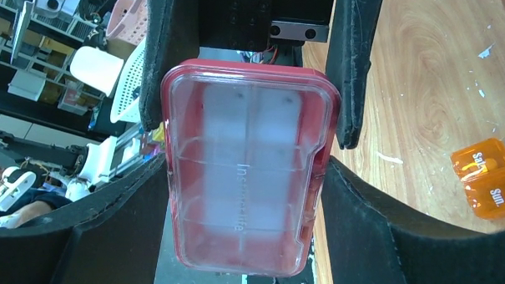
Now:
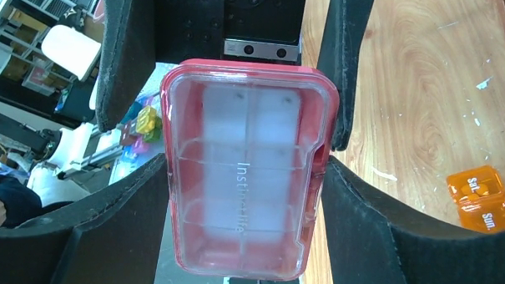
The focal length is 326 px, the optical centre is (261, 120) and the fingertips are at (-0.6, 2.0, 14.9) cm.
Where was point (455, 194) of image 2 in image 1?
[461, 171]
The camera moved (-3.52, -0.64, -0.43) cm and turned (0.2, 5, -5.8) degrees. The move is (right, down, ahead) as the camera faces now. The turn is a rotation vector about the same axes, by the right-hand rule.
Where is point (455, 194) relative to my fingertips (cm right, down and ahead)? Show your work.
Match in image 1: (461, 171)
Lens distortion: small
Without the rotation = (461, 171) rotated by (-0.2, -5, 5.8) degrees = (418, 187)
Disparity in x = 418 - 455 = -37 px
Pixels from centre = 418 - 261 = 157 px
Depth = (focal length · move right - pixels from centre · move ahead) / disparity = (326 · (-3.52) - 157 · (-0.43)) / (-37) = (-1147.52 - (-67.51)) / (-37) = -1080.01 / (-37) = 29.2 cm
Right of the camera ≈ 17.6 cm
Down from the camera ≈ 6.7 cm
Offset = (right, down, depth) - fingertips = (17.6, 6.7, 29.2) - (-0.6, 2.0, 14.9) = (18.2, 4.7, 14.3) cm
If I closed now, would that point be between the fingertips? no
